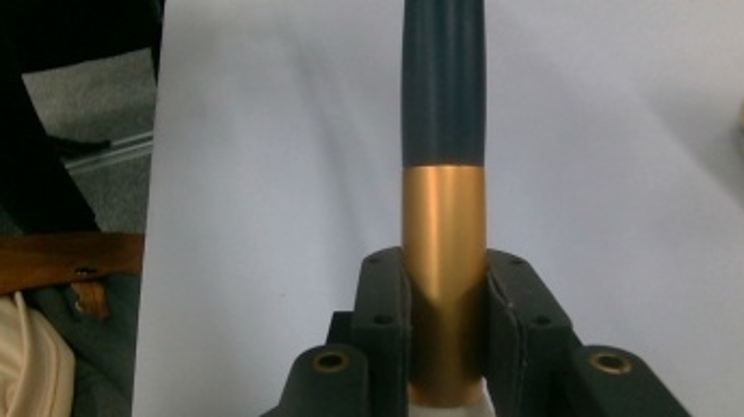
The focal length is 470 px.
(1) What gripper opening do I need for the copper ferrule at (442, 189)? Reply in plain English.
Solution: The copper ferrule at (442, 189) measures 1.2 centimetres across.
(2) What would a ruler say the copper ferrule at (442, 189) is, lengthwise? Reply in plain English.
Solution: Taking its longest dimension, the copper ferrule at (442, 189) measures about 4.1 centimetres.
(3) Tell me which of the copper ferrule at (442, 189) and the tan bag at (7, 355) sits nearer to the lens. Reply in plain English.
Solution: Between the tan bag at (7, 355) and the copper ferrule at (442, 189), the nearer to the camera turns out to be the copper ferrule.
